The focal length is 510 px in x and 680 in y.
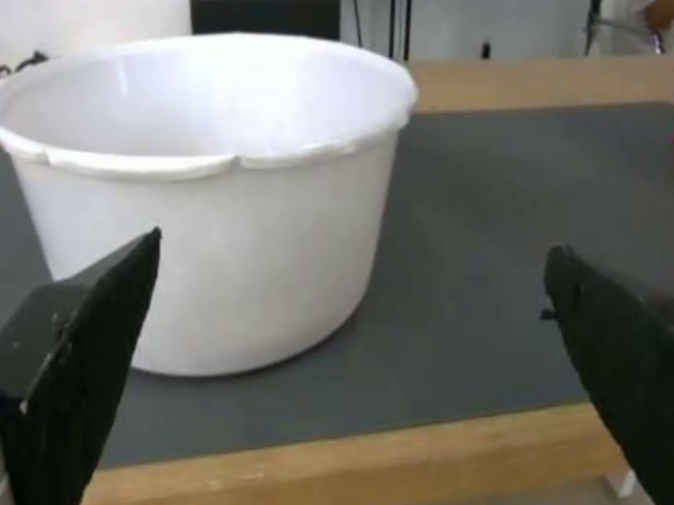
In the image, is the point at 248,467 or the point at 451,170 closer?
the point at 248,467

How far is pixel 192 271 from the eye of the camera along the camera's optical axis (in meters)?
0.209

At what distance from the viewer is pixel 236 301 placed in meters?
0.222

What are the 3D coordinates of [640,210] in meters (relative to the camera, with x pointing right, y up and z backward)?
(0.238, 0.025, -0.404)

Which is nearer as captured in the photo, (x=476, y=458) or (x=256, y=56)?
(x=476, y=458)

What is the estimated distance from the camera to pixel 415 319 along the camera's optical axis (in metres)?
0.287

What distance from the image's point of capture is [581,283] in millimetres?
115

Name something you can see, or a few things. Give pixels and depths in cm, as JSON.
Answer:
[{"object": "dark grey mat", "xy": [540, 229], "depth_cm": 37.5}, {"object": "bowl", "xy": [208, 199], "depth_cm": 19.4}]

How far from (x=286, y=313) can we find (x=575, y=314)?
5.71 inches

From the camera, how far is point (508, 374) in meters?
0.257

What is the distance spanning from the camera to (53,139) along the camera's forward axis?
11.54 inches

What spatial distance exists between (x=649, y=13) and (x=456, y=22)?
4.296ft

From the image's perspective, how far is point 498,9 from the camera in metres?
3.065

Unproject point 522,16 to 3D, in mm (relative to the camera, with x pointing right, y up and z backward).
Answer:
(1124, 1081, -3109)

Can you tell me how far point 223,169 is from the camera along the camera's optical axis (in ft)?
0.617

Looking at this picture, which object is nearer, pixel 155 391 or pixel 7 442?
pixel 7 442

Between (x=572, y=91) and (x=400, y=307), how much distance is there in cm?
51.1
